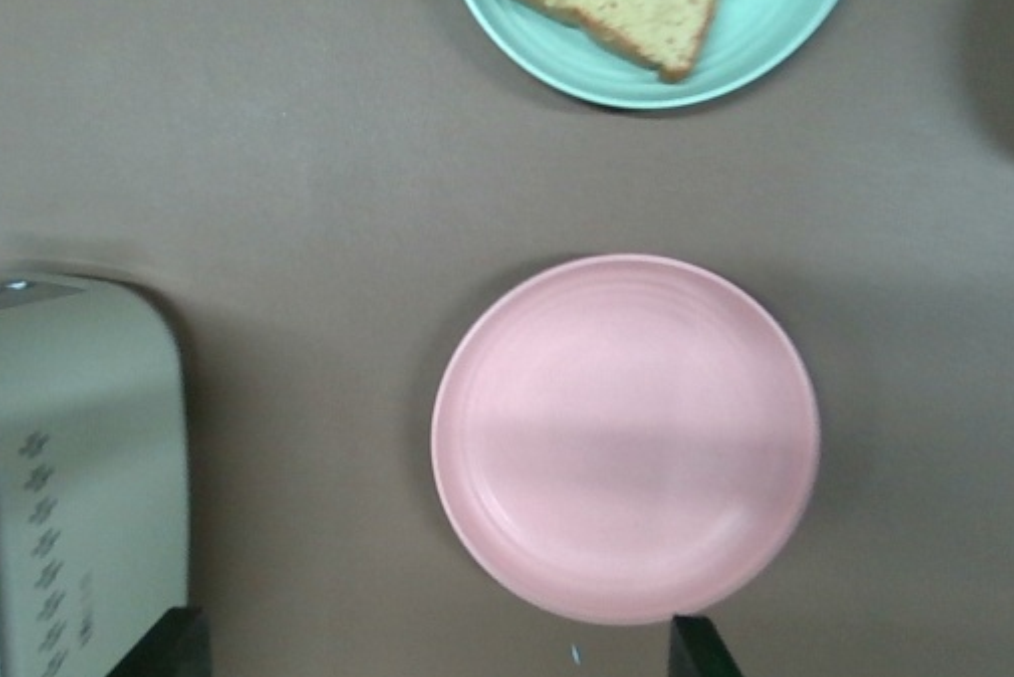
> Find the true width of the pink plate.
Approximately 20.4 centimetres.
